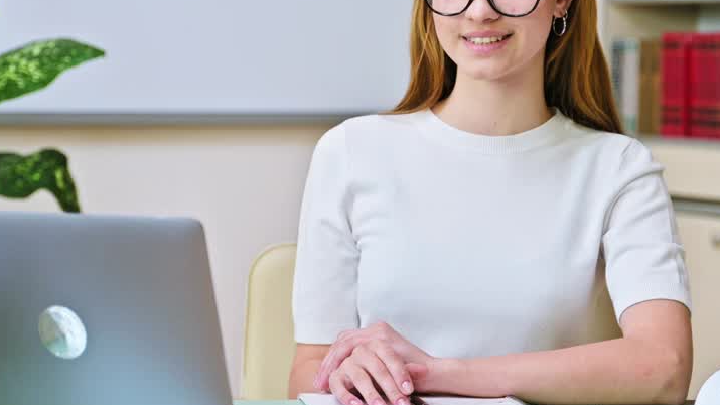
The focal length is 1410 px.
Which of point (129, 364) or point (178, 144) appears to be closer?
point (129, 364)

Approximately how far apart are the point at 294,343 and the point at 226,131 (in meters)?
1.68

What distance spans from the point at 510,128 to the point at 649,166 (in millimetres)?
185

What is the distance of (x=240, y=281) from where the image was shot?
356 centimetres

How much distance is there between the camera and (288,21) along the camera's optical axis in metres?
3.56

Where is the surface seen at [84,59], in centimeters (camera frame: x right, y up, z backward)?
(-51, 26, -261)

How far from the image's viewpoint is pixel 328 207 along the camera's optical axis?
71.0 inches

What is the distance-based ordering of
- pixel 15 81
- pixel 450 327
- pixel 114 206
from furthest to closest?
1. pixel 114 206
2. pixel 15 81
3. pixel 450 327

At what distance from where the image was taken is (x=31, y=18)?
10.9 feet

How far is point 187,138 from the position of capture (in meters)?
3.50

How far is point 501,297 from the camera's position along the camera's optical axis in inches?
68.0

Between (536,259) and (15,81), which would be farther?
(15,81)

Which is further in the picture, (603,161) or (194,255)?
(603,161)

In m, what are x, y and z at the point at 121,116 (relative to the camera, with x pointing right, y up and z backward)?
(-0.57, 0.21, -3.39)

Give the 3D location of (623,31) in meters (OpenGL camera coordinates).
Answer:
(0.70, 0.46, -3.71)

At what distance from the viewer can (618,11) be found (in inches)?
146

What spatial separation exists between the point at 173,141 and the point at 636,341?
209cm

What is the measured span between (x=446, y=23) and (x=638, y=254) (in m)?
0.36

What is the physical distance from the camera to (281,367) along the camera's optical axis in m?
1.93

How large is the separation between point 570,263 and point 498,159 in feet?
0.53

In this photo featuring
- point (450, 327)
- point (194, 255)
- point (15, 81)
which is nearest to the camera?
point (194, 255)

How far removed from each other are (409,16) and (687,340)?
221cm

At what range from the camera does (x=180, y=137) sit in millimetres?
3497
